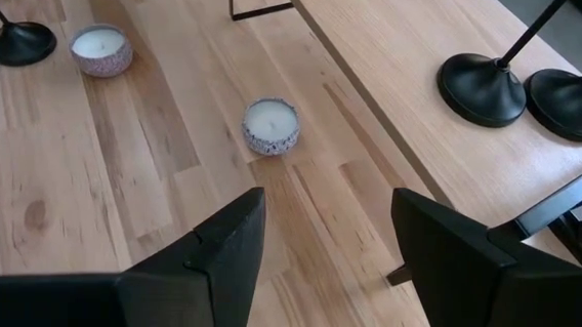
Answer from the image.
Laying a cloth over one half of the frame, left or right, which half leaves the part of the taller holder at (480, 86) uncovered?
Left.
The taller holder at (480, 86) gets reached by a sideways scan starting at the image centre if the scan goes which way, right or left?
Right.
